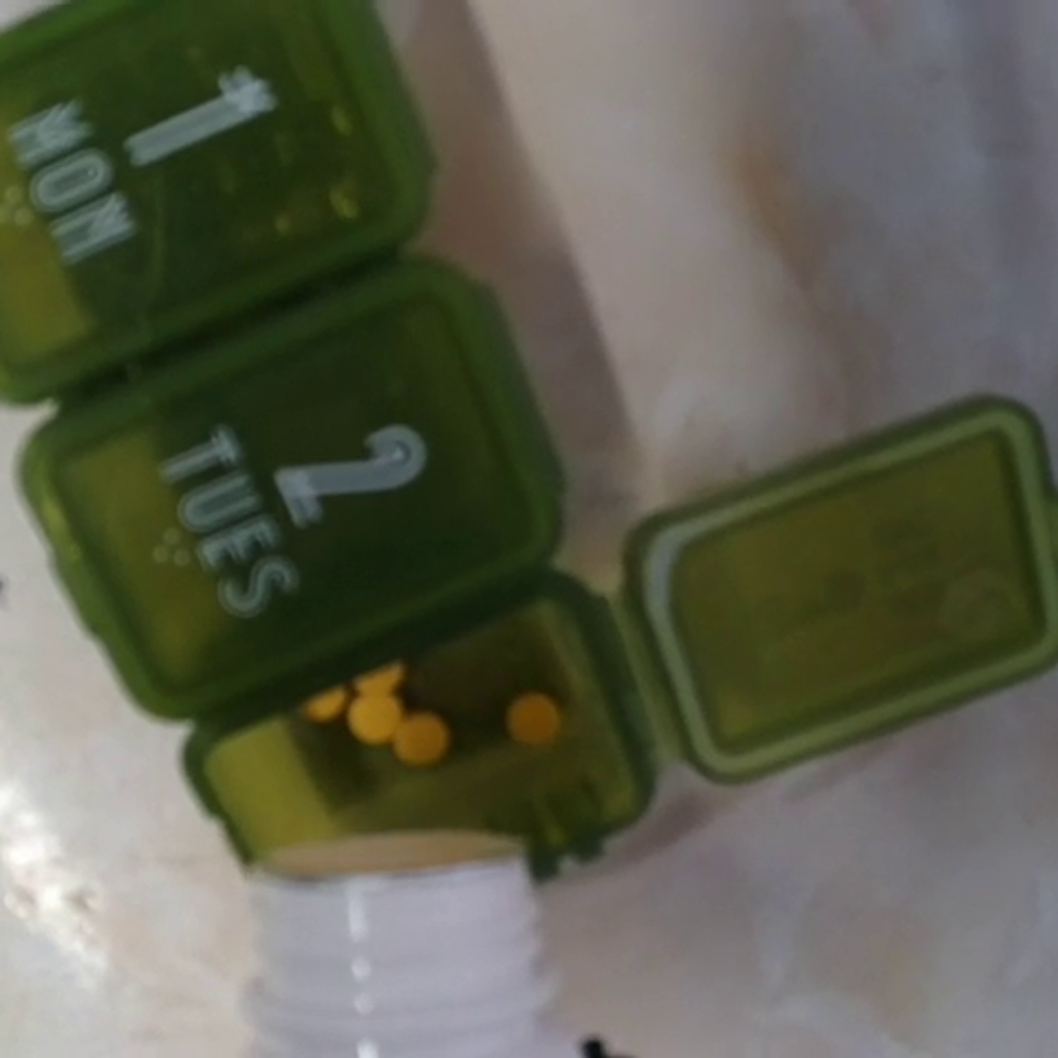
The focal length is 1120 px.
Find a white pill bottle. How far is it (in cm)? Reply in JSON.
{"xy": [400, 937], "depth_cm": 8.0}
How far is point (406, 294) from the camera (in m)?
0.087
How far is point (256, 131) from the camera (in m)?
0.083
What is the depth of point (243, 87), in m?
0.082
